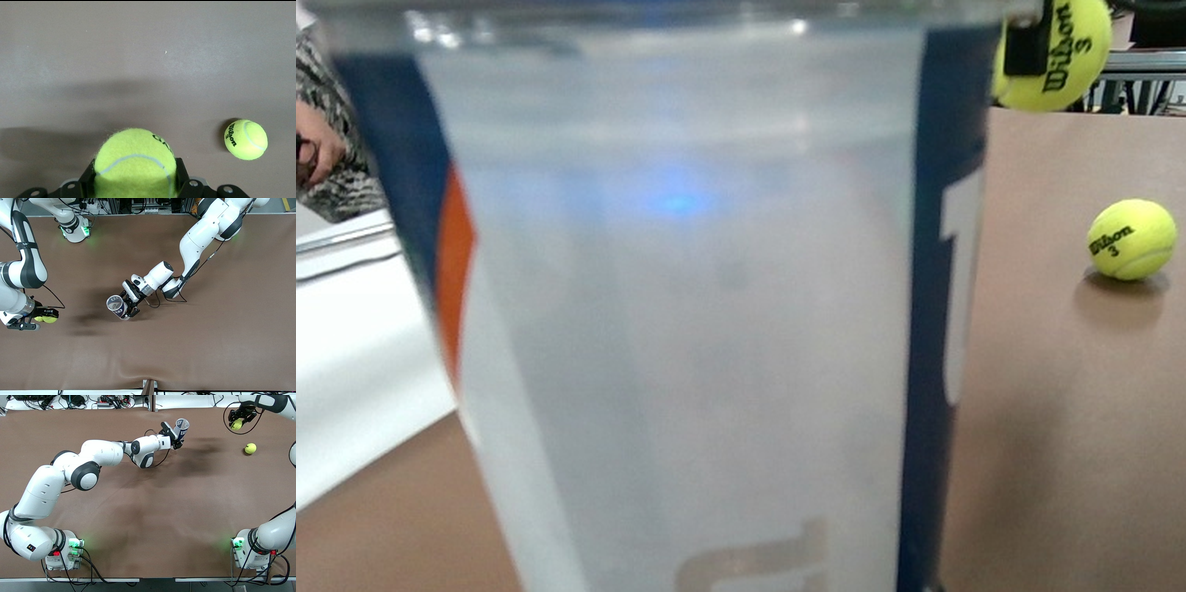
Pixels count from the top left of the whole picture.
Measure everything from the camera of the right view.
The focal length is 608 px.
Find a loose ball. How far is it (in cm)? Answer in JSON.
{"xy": [1133, 237], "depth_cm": 49.7}
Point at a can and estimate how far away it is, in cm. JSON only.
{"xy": [689, 344], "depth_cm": 6.1}
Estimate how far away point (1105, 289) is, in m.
0.529
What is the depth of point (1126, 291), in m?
0.523
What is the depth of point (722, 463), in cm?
6.7
